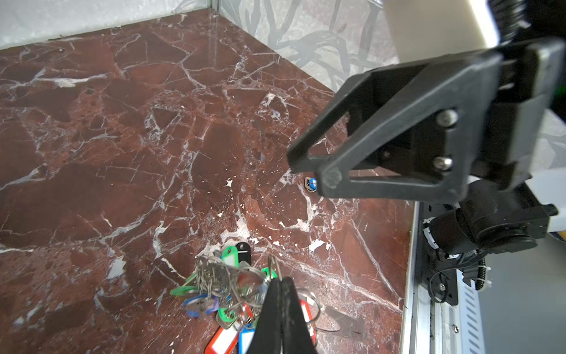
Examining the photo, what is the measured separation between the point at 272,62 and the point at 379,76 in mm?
468

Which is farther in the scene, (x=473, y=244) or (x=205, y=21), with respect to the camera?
(x=205, y=21)

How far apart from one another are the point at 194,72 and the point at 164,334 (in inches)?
16.44

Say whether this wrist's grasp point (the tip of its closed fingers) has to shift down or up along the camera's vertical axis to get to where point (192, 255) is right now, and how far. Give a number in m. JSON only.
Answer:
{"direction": "down", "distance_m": 0.039}

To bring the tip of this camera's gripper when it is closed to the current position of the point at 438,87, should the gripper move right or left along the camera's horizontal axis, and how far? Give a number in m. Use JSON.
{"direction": "right", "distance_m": 0.068}

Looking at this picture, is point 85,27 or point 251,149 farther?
point 85,27

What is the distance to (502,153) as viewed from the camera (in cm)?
9.8

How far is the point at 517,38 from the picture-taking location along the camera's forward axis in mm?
94

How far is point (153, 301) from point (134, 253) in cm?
5.4

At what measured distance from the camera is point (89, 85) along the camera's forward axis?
1.051 ft

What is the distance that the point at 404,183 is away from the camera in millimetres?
104

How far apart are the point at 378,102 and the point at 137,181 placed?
0.296 m

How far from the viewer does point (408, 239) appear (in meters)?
0.358

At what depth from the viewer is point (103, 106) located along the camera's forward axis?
0.309 metres

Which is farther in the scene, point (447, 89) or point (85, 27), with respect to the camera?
point (85, 27)

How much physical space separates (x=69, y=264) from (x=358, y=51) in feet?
2.178

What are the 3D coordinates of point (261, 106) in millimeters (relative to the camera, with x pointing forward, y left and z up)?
(425, 43, 138)

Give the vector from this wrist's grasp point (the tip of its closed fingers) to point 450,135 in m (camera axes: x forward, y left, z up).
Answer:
(0.001, -0.082, 0.069)

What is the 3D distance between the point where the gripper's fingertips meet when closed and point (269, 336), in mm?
32

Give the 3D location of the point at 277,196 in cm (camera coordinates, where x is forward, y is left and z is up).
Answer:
(32.2, 0.8, -3.1)

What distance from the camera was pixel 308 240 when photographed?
299 millimetres

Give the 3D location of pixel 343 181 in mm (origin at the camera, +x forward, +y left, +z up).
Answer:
(99, -30, -3)

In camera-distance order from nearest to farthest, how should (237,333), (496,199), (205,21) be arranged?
(237,333) < (496,199) < (205,21)

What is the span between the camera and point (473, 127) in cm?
9.3

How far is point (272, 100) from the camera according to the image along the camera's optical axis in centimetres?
44.7

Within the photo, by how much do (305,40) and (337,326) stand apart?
633 millimetres

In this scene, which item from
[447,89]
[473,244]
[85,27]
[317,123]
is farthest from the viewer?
[85,27]
